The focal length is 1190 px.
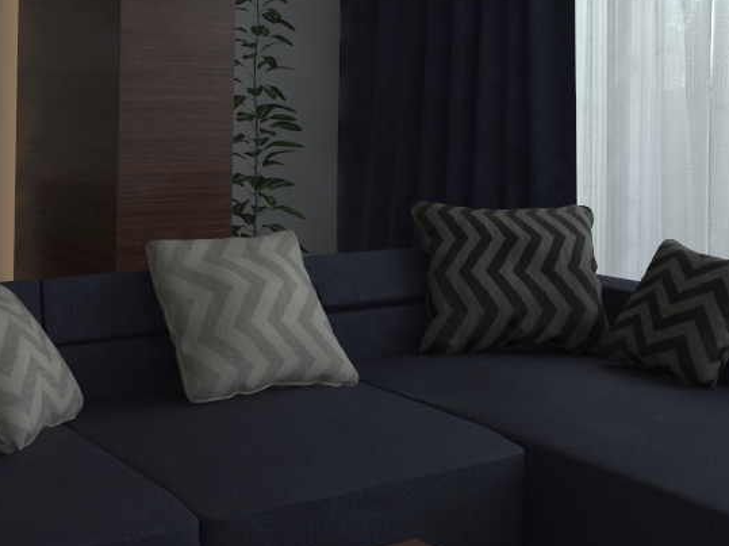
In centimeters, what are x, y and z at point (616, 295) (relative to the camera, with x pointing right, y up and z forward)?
(77, -6, 372)

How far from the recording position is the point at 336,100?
5.87 m

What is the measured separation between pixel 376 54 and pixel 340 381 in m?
2.76

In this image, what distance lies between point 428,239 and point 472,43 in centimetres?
159

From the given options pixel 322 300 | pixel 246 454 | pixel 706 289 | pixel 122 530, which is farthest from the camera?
pixel 322 300

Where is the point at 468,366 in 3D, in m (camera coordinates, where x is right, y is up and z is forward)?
(0.29, -0.26, 3.41)

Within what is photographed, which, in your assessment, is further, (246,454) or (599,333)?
(599,333)

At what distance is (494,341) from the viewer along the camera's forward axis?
3624mm

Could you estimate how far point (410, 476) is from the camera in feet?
8.57

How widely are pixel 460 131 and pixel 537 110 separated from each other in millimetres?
472

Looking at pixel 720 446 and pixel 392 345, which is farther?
pixel 392 345

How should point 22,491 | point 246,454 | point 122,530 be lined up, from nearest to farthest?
point 122,530, point 22,491, point 246,454

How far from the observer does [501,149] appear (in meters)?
4.96

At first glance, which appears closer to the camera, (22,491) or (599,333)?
(22,491)

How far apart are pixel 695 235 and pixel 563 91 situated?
793 mm

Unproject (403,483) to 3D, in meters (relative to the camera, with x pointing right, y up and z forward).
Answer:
(0.08, -0.43, 2.60)

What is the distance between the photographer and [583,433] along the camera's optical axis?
112 inches

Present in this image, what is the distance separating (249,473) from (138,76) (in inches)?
78.6

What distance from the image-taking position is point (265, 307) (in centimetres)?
313

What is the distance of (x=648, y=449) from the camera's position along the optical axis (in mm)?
2731

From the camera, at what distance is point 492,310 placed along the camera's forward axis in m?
3.59

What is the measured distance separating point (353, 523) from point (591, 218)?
166 centimetres

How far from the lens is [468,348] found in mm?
3630
